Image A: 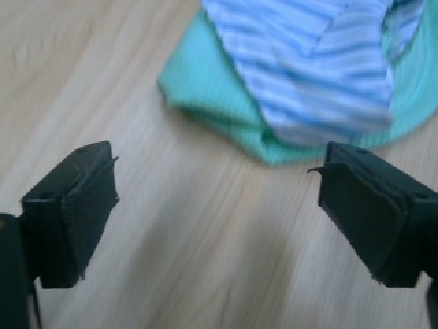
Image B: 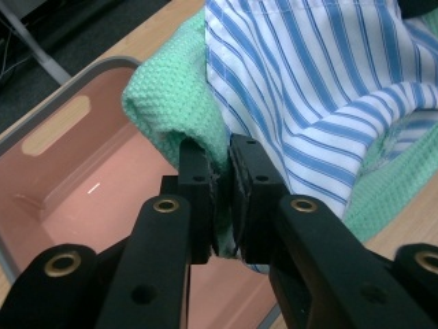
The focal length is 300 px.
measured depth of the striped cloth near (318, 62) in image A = 14.4 centimeters
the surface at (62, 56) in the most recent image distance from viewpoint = 154.0 centimeters
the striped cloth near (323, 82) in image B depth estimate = 12.5 centimeters
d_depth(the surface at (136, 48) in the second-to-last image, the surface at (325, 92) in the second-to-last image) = 3.5 centimeters
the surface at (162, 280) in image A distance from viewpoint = 11.3 centimeters
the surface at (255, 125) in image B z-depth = 10.9 centimeters
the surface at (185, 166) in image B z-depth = 8.7 centimeters
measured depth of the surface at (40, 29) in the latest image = 170.0 centimeters
